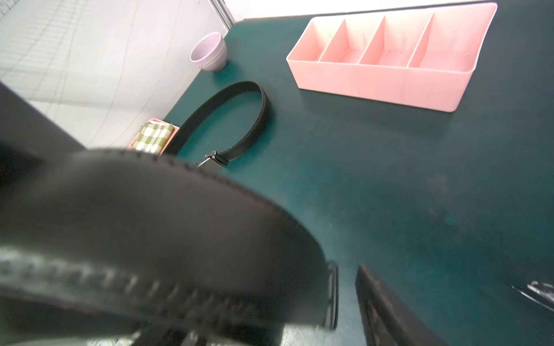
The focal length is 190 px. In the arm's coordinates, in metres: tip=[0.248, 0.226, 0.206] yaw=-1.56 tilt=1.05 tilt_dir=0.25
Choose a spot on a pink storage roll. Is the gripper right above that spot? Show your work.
Pink storage roll: at (390, 86)
Spot straight below the gripper: (339, 290)
Error right in the image ~ 0.125 m
Error up in the image ~ 0.269 m
Image right, in the arm's axes = (cos(yaw), sin(yaw)) = (cos(-1.56), sin(-1.56)) = (0.011, -1.000)
Image up, in the arm's axes = (-sin(yaw), cos(yaw)) = (1.000, 0.011)
Move = error right * image right + error up * image up = 0.125 * (0.011, -1.000) + 0.269 * (1.000, 0.011) = (0.270, -0.122) m
Goal = tip + move = (0.248, 0.226) + (0.270, -0.122) = (0.518, 0.104) m
Length of the move = sqrt(0.270**2 + (-0.122)**2) = 0.296 m
Lined up (within 0.02 m)? 0.296 >= 0.02, so no
